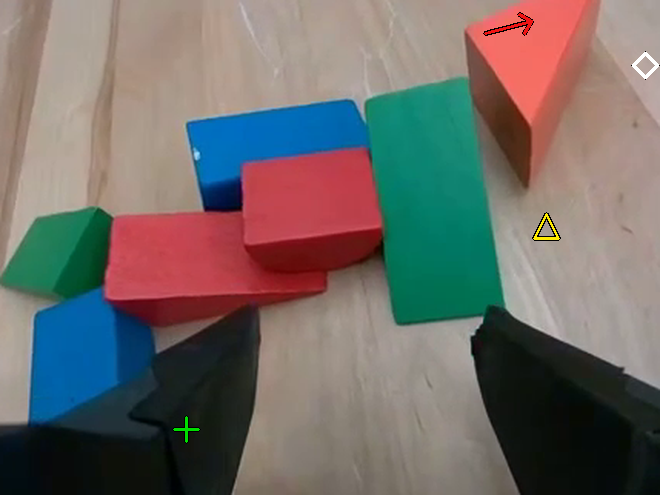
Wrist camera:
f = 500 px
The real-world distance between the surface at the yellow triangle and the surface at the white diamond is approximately 0.064 m.
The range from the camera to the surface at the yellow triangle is 0.142 m.
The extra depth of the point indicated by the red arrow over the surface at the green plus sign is 0.073 m.
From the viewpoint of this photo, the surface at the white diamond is 0.154 m away.
